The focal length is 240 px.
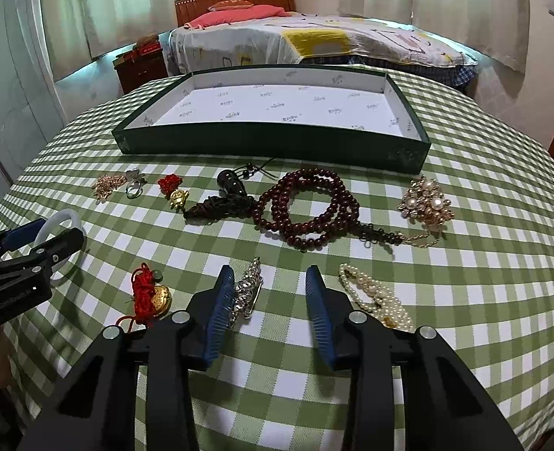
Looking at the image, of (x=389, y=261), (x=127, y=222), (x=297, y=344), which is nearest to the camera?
(x=297, y=344)

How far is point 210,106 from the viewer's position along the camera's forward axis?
11.67 inches

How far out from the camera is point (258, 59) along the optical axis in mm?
594

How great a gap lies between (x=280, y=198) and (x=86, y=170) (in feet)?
0.887

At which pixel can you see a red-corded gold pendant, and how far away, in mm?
[151, 296], 121 mm

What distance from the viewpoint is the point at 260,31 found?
51.8cm

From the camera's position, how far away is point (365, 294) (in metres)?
0.126

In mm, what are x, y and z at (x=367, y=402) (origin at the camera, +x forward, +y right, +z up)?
(44, 23, -45)

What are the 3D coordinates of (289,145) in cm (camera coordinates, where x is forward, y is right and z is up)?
(19.2, 1.0, 6.7)

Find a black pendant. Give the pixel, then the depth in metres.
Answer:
(232, 188), 0.170 metres

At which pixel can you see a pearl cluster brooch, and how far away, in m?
(426, 203), 0.146 m

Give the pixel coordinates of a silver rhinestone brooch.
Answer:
(247, 292)

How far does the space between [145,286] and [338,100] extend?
30.6cm

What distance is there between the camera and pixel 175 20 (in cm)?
148.2

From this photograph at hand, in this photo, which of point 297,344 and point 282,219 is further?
point 282,219

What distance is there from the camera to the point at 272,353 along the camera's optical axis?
10.9 centimetres

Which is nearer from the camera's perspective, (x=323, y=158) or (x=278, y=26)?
(x=323, y=158)

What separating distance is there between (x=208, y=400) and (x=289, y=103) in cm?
31.3

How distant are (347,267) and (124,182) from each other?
0.220 m

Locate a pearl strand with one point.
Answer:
(376, 298)

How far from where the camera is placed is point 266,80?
330 mm

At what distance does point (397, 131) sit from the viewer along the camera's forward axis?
0.229 m
